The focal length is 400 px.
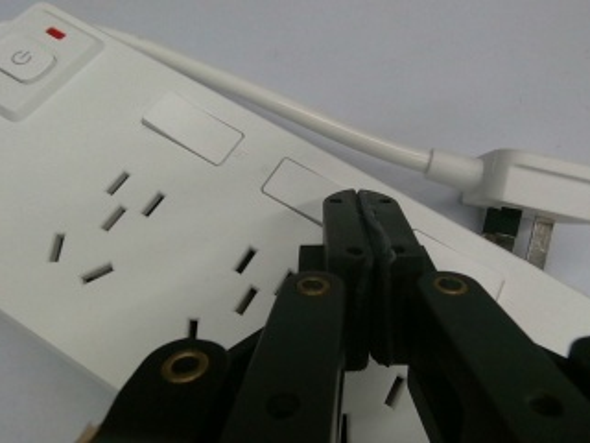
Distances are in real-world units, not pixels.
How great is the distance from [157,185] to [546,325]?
11.7 cm

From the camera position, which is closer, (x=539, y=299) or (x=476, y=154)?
(x=539, y=299)

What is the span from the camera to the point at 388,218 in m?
0.088

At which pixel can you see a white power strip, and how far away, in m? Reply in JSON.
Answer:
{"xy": [78, 185], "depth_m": 0.119}

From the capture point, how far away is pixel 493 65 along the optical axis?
17.3 centimetres

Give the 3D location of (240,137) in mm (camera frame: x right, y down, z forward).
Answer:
(-17, -26, 126)

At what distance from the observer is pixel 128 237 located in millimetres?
114

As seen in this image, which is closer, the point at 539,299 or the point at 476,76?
the point at 539,299

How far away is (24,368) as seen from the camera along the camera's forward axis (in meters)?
0.123

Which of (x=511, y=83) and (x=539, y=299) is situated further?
(x=511, y=83)

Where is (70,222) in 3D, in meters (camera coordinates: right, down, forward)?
(-0.061, 0.000, 0.115)

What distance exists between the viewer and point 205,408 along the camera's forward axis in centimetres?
5.3

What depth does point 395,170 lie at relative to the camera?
0.152 m

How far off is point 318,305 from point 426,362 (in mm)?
23

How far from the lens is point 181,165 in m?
0.122

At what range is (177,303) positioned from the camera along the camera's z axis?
0.107 m

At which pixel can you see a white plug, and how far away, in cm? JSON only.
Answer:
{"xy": [535, 191], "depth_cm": 11.3}

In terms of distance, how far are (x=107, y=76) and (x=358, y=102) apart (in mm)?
91

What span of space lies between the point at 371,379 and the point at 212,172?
7.3 cm
